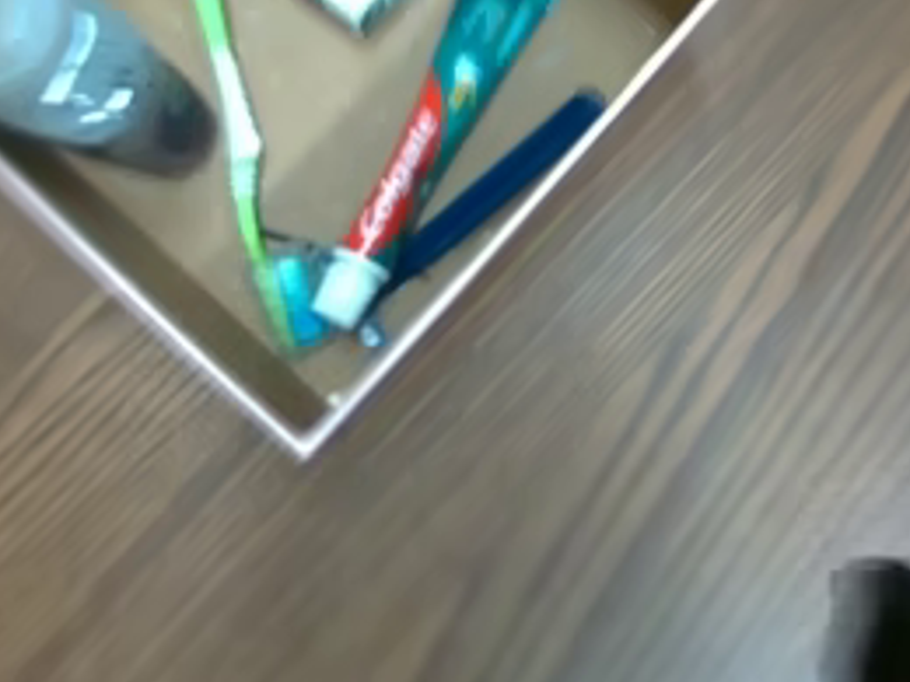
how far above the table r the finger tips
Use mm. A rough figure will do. 308 mm.
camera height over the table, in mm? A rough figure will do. 406 mm.
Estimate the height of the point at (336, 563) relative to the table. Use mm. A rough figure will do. 0 mm.
